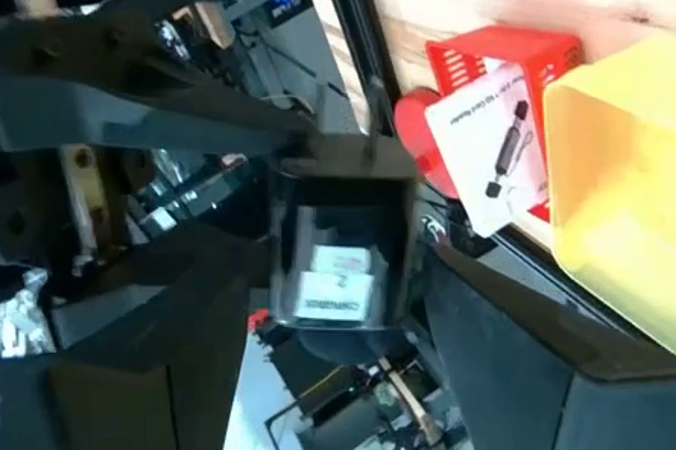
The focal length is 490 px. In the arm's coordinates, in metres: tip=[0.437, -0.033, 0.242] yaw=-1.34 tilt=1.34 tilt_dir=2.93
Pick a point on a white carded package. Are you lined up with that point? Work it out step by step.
White carded package: at (482, 117)
Spot straight below the gripper: (340, 267)
Error right in the picture ≈ -0.028 m (as if seen from straight overhead; perspective puts the point's pixel right of the landing spot)
Error up in the picture ≈ -0.240 m (as if seen from straight overhead; perspective puts the point's pixel above the landing spot)
Picture right, in the arm's axes = (cos(yaw), sin(yaw)) = (cos(-1.34), sin(-1.34)) = (0.229, -0.973)
Picture up, in the arm's axes = (-sin(yaw), cos(yaw)) = (0.973, 0.229)
Move = error right × picture right + error up × picture up = -0.028 × (0.229, -0.973) + (-0.240) × (0.973, 0.229) = (-0.240, -0.028) m
New position = tip + move = (0.437, -0.033) + (-0.240, -0.028) = (0.197, -0.061) m
Distance to move = √((-0.240)² + (-0.028)²) = 0.242 m
Lined up (within 0.02 m)? 0.242 ≥ 0.02, so no
